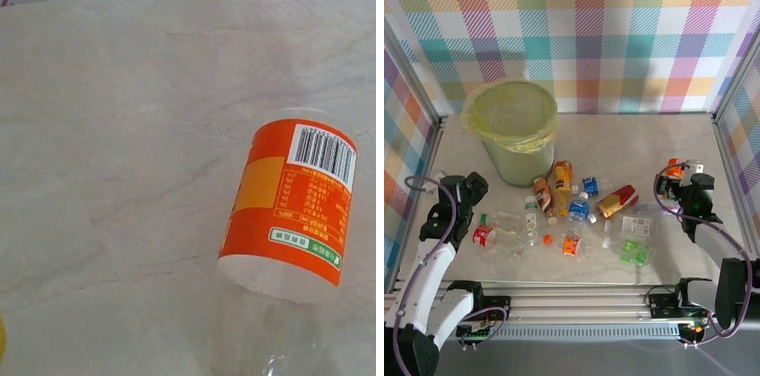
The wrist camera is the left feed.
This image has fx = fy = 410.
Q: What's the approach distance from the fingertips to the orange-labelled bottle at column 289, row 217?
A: Approximately 0.08 m.
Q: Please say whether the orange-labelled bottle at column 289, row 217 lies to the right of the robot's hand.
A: Yep.
